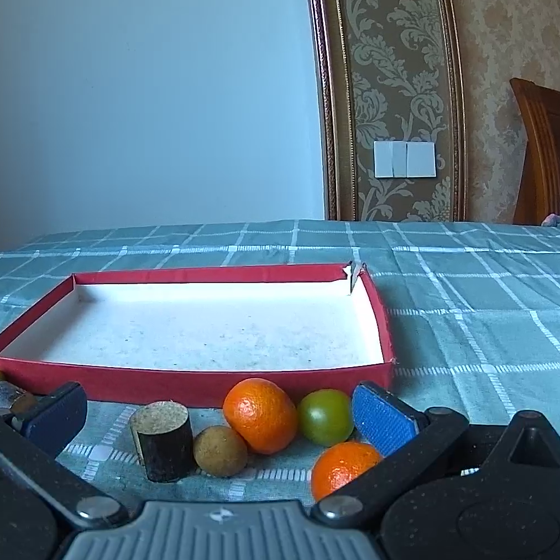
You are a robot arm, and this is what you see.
the small brown fruit at (219,450) how wide
In mm, please. Just the number.
29
Tell me the distance between the small brown fruit at (219,450) and the green round fruit at (325,417). In mm, please. Just the number.
62
Depth estimate for the small brown fruit at (219,450), please. In mm, please. Just the number.
207
distance from the large orange at (261,414) to the dark cylinder at (162,441) (mm)? Just the number.
54
Work out how far the dark cylinder at (162,441) is from the camera's viewpoint. In mm, please. Just the number.
206
